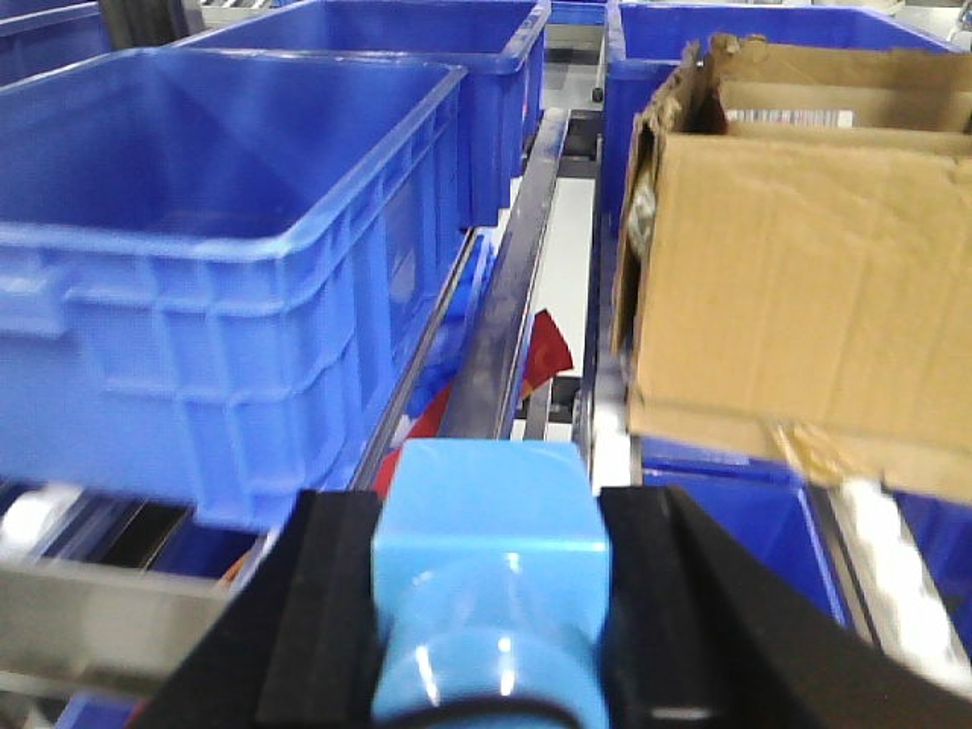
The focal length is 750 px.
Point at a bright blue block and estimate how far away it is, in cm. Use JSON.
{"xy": [491, 530], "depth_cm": 9.4}
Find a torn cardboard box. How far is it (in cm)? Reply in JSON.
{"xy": [788, 257], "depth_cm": 40.6}
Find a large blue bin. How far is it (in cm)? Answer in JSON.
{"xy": [228, 257], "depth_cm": 31.9}
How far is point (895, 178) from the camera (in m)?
0.375
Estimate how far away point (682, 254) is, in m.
0.419
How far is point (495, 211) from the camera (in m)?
0.750
